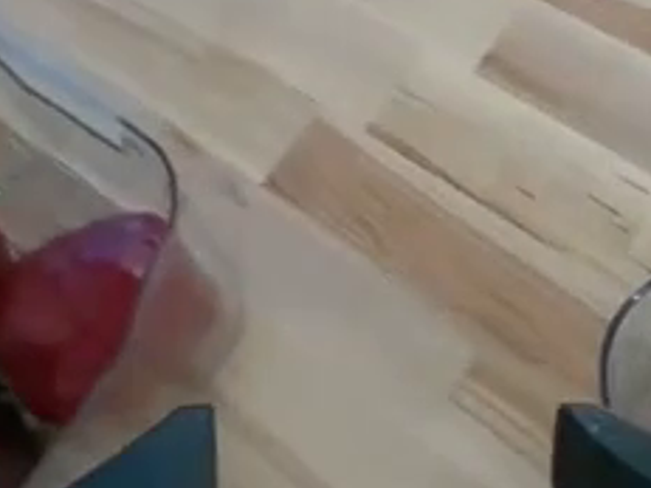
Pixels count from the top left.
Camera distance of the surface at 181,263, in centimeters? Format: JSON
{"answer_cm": 34.6}

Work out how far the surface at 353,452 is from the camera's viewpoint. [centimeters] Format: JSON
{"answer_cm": 34.4}

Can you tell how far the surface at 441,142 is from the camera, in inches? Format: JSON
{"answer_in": 15.0}

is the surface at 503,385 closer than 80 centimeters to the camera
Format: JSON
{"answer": true}

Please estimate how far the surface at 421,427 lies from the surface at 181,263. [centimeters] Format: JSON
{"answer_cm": 10.9}

